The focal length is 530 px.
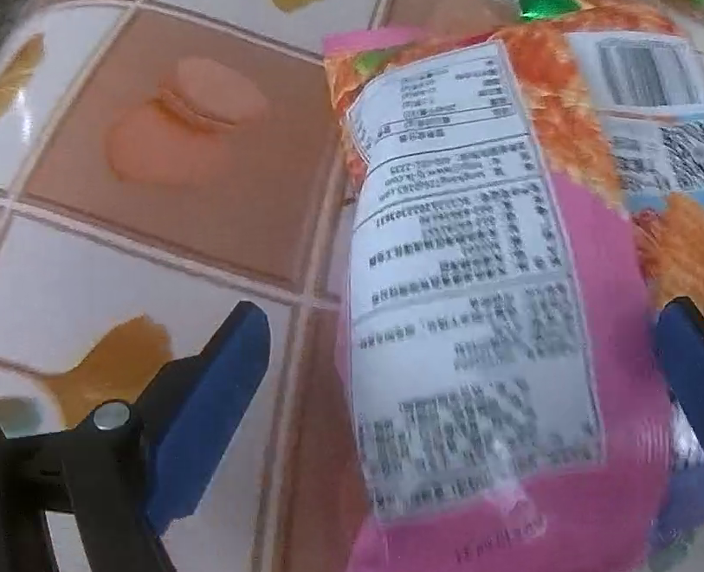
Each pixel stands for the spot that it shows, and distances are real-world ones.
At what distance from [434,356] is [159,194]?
0.315ft

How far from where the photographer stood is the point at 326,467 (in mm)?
134

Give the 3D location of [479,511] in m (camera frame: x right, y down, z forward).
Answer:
(0.023, 0.047, 0.101)

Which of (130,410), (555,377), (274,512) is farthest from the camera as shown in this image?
(274,512)

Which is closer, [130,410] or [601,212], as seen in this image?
[130,410]

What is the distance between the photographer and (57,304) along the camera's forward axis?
5.21 inches

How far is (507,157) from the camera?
12.4 centimetres

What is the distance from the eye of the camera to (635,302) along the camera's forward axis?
108 millimetres

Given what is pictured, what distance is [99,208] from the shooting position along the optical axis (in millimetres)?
147

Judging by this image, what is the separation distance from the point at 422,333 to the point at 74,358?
9.0 cm

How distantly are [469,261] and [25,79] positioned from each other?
16.7 cm

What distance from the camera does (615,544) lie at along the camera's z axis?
0.10 meters

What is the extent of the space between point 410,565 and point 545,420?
0.139ft

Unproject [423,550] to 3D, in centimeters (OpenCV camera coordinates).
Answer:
(1.2, 5.7, 10.3)

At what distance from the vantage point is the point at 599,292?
0.11 meters

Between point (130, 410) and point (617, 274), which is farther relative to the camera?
point (617, 274)

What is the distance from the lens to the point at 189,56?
179mm
